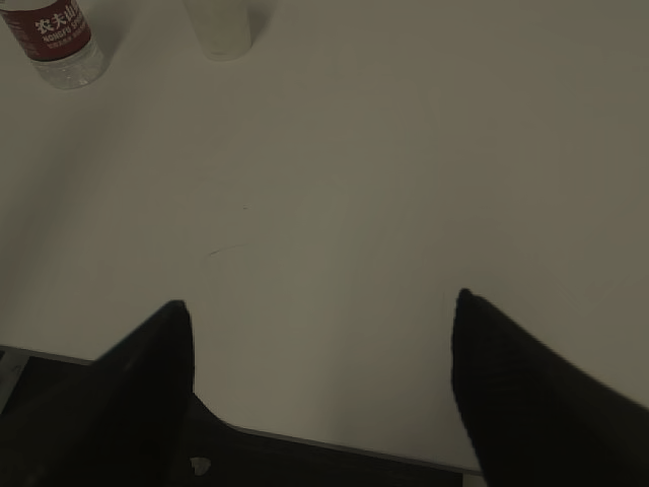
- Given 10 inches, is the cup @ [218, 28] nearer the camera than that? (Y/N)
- N.
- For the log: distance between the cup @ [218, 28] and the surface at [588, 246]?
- 14.9 inches.
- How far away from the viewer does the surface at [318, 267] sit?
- 14.9 inches.
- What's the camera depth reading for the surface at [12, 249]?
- 15.8 inches.
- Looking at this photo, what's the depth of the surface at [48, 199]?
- 16.8 inches.
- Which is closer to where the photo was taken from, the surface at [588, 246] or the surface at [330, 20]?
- The surface at [588, 246].
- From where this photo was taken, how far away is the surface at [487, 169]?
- 16.6 inches.
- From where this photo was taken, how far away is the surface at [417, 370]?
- 13.1 inches.
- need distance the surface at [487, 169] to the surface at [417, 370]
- 7.3 inches.
